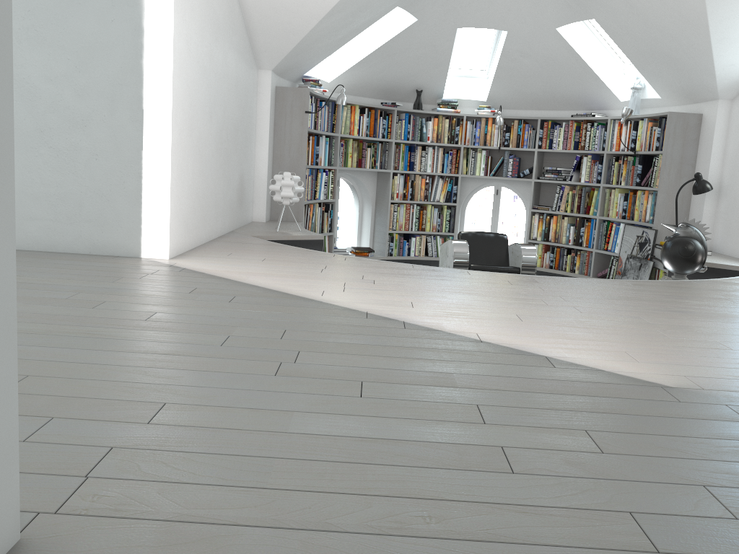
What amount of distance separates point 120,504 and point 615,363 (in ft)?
5.62

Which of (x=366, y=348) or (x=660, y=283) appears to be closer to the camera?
(x=366, y=348)

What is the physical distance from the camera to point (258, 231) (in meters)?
5.53

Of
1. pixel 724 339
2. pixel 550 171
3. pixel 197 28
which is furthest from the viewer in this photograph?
pixel 550 171

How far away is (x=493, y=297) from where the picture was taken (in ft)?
10.8

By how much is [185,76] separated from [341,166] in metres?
3.78

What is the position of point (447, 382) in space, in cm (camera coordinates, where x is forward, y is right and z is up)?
(192, 24, -38)

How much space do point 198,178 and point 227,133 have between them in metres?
0.89

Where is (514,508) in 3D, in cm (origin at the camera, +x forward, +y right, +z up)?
(122, 28, -48)

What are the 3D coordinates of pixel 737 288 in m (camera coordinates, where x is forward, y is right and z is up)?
(4.12, 2.37, -0.20)

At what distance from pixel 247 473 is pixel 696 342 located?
2.07 m

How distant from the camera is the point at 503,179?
27.0ft

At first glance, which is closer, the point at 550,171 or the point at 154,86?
the point at 154,86

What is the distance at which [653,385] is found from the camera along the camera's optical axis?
2023 millimetres

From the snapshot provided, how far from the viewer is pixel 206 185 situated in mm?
4541

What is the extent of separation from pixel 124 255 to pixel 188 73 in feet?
3.91

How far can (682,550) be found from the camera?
112 cm

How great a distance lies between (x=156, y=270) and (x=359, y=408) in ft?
6.95

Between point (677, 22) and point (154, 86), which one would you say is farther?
point (677, 22)

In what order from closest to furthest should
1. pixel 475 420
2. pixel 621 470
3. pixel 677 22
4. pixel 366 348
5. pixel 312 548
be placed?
1. pixel 312 548
2. pixel 621 470
3. pixel 475 420
4. pixel 366 348
5. pixel 677 22

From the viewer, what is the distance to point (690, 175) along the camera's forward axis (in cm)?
656

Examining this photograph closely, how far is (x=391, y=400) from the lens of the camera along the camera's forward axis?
174 cm

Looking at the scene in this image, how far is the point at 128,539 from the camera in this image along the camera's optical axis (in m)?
1.05
